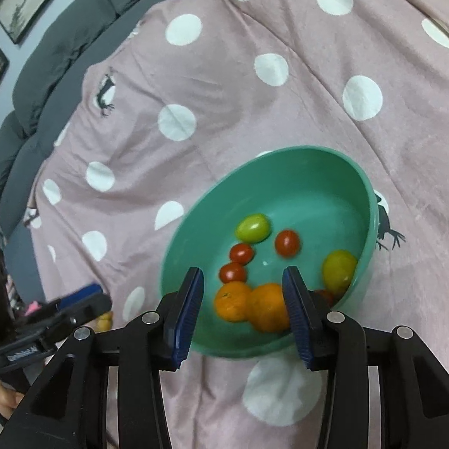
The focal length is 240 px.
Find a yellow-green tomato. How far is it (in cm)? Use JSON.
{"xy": [253, 229], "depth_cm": 27.3}
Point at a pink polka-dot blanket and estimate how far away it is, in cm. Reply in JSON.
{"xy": [350, 51], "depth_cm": 27.9}
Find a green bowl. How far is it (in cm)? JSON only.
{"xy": [311, 191], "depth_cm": 25.5}
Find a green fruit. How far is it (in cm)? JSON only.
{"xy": [339, 264], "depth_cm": 17.4}
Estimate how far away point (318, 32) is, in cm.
29.5
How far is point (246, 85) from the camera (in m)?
0.379
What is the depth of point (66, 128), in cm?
43.6
